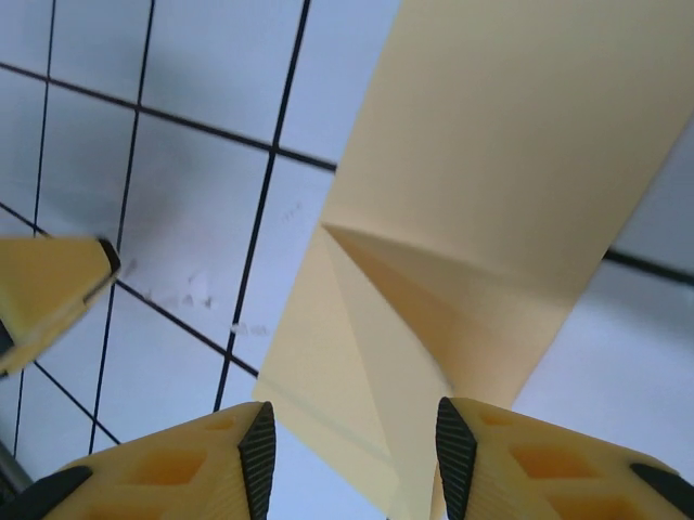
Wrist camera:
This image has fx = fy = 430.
[request] How far from the camera would you say the paper at (488, 195) is?
A) 28.8 centimetres B) 13.9 centimetres
[reply] B)
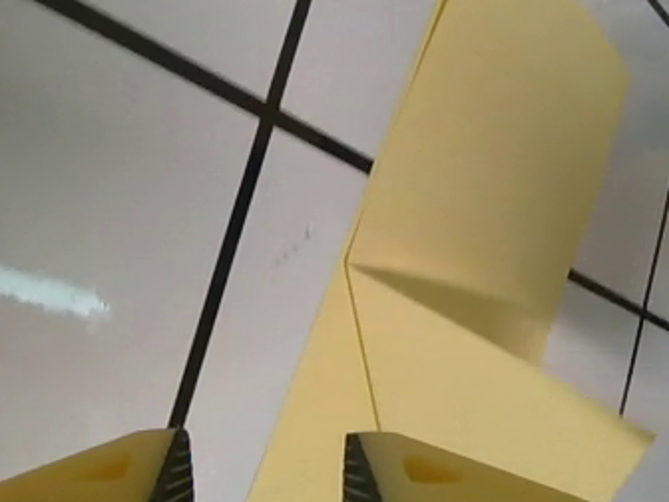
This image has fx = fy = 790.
[request] How far from the camera would you say the paper at (480, 196) is?
A) 21.1 centimetres B) 12.7 centimetres C) 7.7 centimetres
[reply] A)
